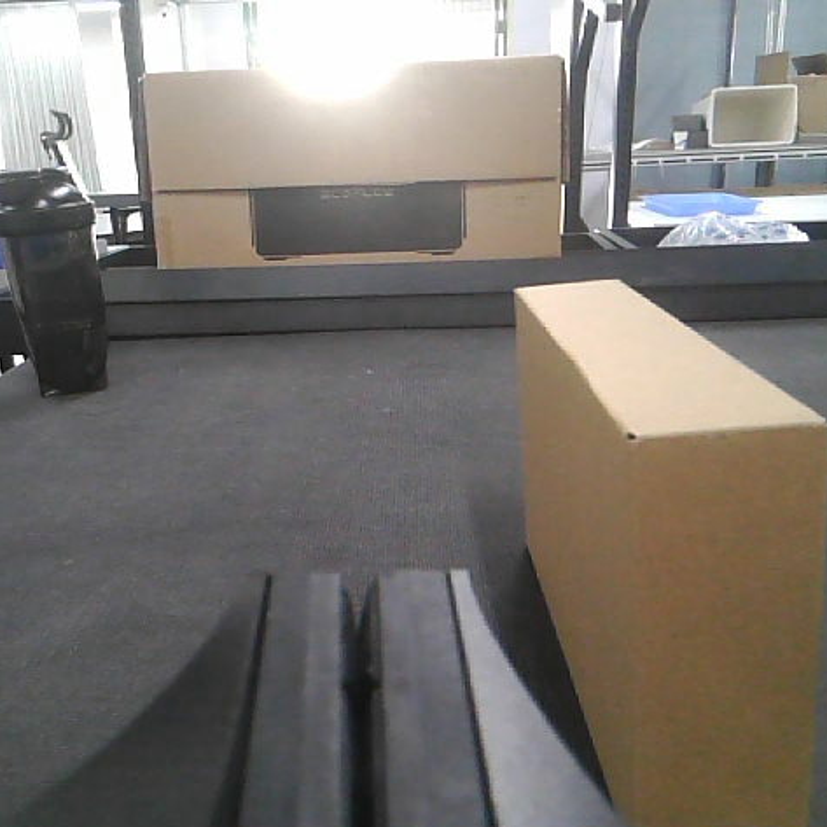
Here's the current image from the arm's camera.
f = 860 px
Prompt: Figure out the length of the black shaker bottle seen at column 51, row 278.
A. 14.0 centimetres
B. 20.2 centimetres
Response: B

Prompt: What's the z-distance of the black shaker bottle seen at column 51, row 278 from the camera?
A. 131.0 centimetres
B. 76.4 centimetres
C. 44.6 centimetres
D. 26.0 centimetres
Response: B

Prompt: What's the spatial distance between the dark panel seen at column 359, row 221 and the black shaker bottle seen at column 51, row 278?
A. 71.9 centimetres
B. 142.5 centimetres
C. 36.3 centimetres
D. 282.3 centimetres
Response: C

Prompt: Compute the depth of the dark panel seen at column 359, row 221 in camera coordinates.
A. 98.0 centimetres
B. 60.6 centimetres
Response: A

